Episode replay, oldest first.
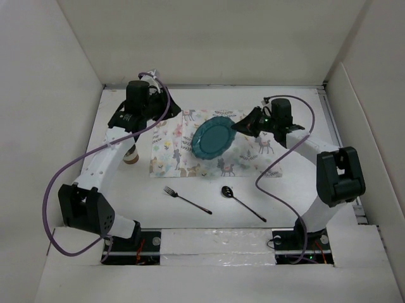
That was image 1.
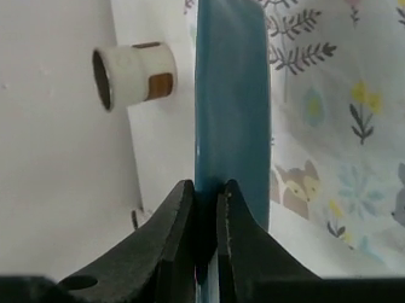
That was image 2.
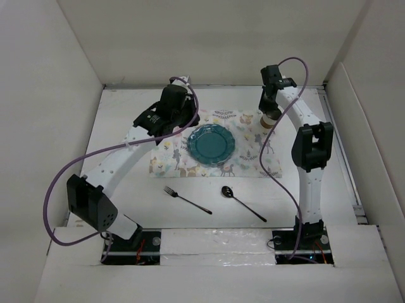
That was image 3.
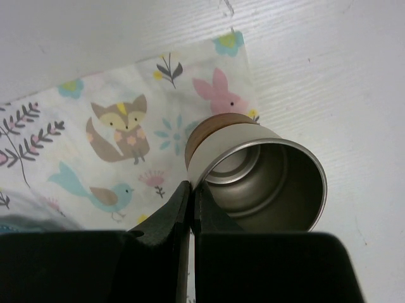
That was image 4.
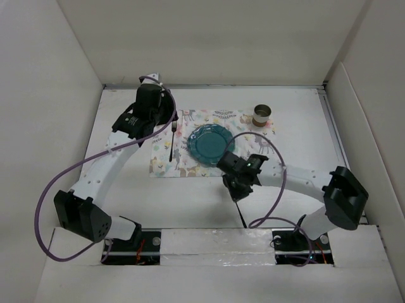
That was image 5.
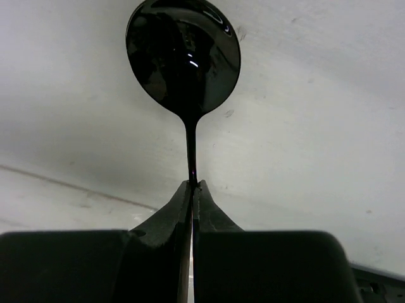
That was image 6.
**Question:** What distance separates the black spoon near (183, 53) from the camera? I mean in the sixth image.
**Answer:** Depth: 0.106 m.

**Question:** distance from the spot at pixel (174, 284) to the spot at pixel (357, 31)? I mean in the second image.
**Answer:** Straight line: 0.250 m.

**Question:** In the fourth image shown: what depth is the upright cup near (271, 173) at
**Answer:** I'd say 0.183 m.

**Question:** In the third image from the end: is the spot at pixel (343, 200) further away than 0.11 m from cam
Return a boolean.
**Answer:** true

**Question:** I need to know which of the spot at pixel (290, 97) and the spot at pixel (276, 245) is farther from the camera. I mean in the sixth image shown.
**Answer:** It would be the spot at pixel (290, 97).

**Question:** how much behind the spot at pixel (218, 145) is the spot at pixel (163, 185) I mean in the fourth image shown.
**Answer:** The spot at pixel (163, 185) is 0.107 m farther back.

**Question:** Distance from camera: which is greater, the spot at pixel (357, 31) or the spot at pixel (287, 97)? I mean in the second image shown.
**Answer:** The spot at pixel (287, 97), by depth.

